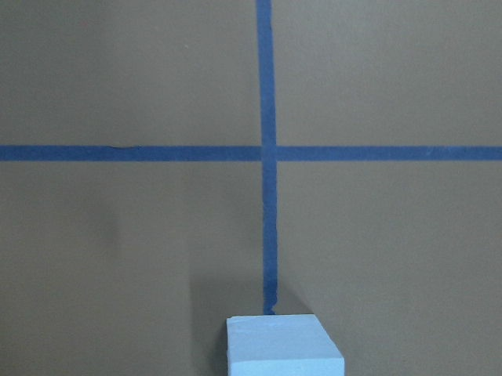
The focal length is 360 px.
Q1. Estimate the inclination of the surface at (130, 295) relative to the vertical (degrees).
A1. 90

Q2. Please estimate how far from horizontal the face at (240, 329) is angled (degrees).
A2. 88

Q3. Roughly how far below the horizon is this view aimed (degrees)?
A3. 85

